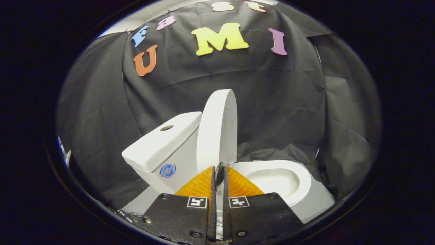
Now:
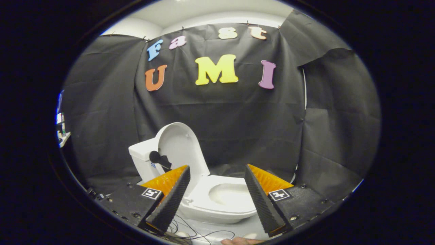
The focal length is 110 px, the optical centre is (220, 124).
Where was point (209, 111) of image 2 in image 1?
[219, 83]
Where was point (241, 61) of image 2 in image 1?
[247, 28]
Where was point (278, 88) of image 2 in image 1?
[291, 56]
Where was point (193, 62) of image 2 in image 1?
[189, 34]
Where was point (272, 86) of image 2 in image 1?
[286, 53]
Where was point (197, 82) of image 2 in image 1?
[198, 53]
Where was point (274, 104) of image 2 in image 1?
[291, 71]
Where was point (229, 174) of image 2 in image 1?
[249, 153]
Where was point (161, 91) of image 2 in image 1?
[155, 72]
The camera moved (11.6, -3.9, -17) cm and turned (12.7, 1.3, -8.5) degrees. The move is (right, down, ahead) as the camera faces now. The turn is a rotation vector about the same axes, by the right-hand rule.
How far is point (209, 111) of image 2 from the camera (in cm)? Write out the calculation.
In image 1: (219, 83)
Lens distortion: too large to triangulate
Depth ≈ 105.2 cm
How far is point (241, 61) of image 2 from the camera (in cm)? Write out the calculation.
In image 1: (247, 28)
Lens distortion: too large to triangulate
Depth ≈ 85.2 cm
